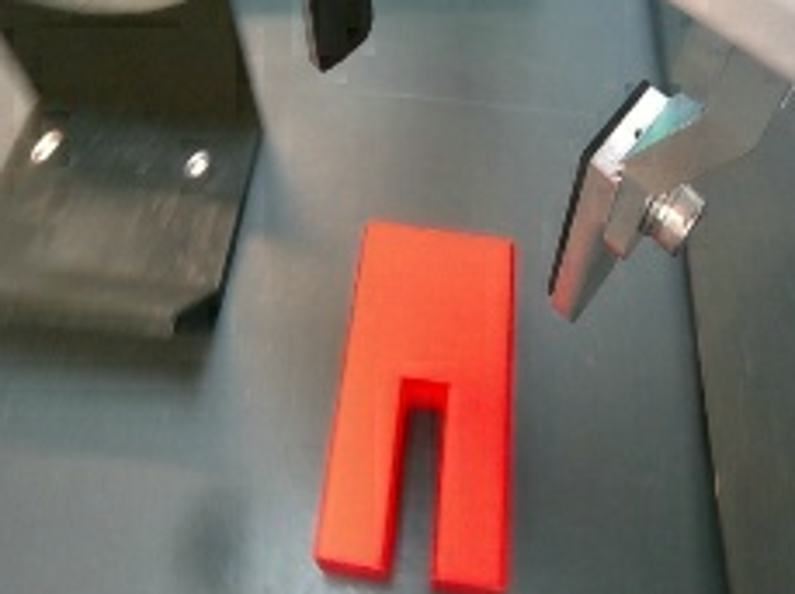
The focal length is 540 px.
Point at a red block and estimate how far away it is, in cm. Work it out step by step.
Location: (432, 321)
Opposite edges: (340, 395), (508, 419)
Size in the image = √((508 - 340)² + (419 - 395)²) = 170 px
Actual size ≈ 6.1 cm
Distance = focal length · actual size / size in the image = 540 · 6.1 / 170 = 19.4 cm
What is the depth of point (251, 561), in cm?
19.6
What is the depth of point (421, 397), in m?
0.209
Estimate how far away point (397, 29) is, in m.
0.310
